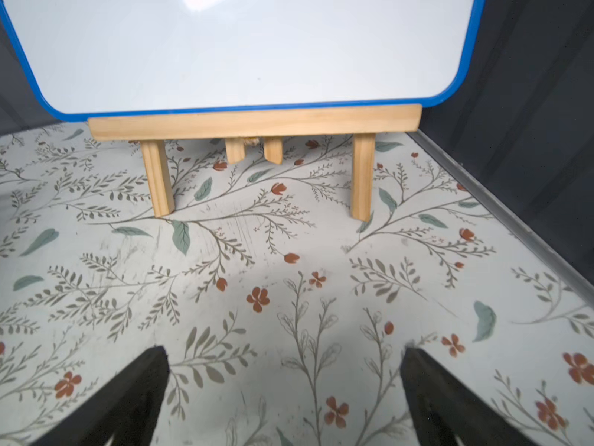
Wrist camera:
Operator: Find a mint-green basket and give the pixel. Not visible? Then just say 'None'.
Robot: None
Operator: What's the spatial distance between point [547, 135] and point [553, 118] (centimeters)? Just the number.
Robot: 1.4
Operator: Give the depth of the wooden easel near [242, 51] relative to the camera. Give it in centimeters. Just the number. Not visible? Then just say 'None'.
Robot: 14.1
Operator: camera to point [407, 217] distance pls
Give it in centimeters. Just the number.
Robot: 22.8
